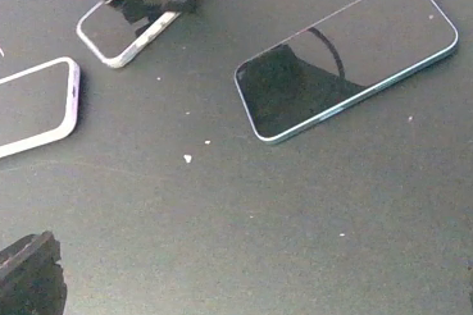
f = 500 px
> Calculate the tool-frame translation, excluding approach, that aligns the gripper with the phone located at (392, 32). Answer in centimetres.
8.7 to the right and 4.5 down
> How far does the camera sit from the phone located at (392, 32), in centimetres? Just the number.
33.9
